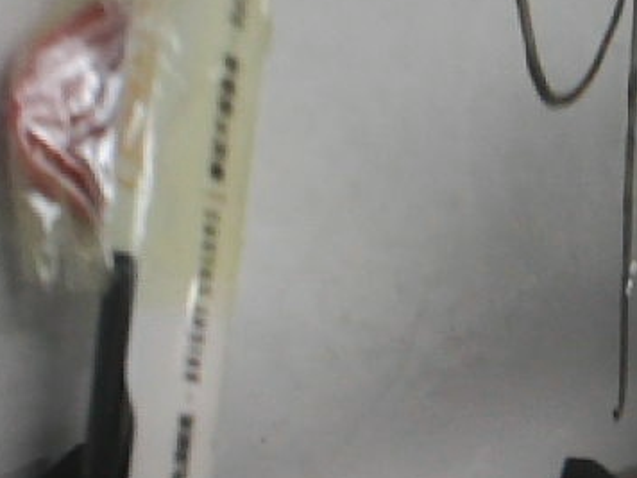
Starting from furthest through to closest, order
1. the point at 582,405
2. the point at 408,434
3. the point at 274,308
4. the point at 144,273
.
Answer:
the point at 582,405 → the point at 408,434 → the point at 274,308 → the point at 144,273

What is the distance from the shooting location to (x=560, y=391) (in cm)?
18.4

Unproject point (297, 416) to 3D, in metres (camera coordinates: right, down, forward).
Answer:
(-0.003, 0.030, 0.148)

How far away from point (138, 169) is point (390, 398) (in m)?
0.078

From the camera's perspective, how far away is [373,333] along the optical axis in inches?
6.02

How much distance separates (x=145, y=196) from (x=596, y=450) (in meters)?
0.137

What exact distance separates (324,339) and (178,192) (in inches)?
2.23

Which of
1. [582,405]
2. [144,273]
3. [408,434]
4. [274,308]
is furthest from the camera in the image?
[582,405]

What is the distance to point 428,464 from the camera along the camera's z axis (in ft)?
0.549

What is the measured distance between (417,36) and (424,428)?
0.072 metres

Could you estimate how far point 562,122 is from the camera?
0.551ft

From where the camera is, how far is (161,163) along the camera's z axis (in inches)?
3.83

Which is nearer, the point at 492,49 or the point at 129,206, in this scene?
the point at 129,206

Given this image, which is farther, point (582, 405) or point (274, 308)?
point (582, 405)

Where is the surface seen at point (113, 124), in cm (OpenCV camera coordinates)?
(-2.3, -1.3, 10.1)

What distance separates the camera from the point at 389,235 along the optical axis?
15.0 centimetres

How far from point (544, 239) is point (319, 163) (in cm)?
5.6

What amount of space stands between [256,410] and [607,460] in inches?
3.77

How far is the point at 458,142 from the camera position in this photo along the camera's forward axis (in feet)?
0.508

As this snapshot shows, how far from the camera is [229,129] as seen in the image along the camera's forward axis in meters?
0.101

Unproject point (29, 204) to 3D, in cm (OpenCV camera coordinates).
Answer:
(-3.5, -0.4, 10.7)

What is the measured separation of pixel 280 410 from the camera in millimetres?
146

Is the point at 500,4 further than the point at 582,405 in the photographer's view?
No
